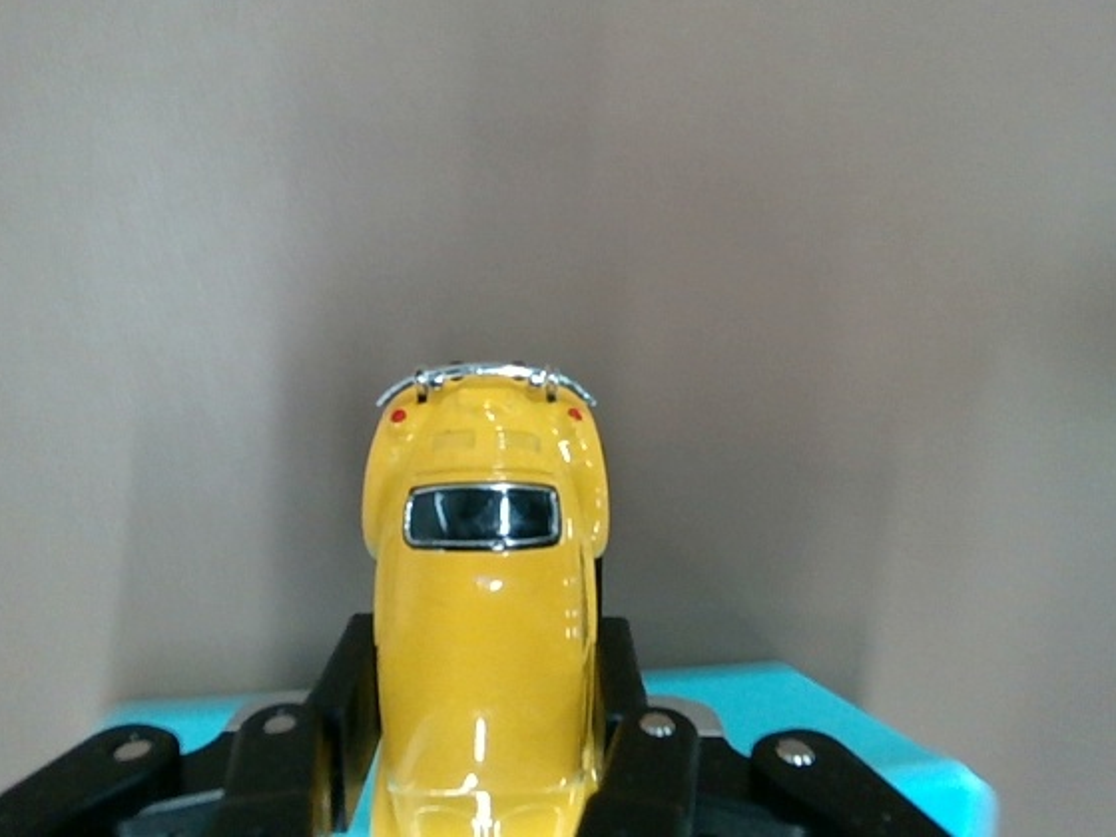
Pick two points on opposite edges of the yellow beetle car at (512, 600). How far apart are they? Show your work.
Actual span: about 4.1 cm
Edges: (375, 600), (596, 600)
Span in pixels = 596 - 375 = 221 px
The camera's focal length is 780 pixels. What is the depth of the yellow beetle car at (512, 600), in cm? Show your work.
Depth = focal length * actual span / span in pixels = 780 * 4.1 / 221 = 14.5 cm
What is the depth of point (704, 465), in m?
0.338
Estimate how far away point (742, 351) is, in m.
0.338
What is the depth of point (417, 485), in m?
0.137
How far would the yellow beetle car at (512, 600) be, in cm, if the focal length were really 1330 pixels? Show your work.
Depth = focal length * actual span / span in pixels = 1330 * 4.1 / 221 = 24.7 cm
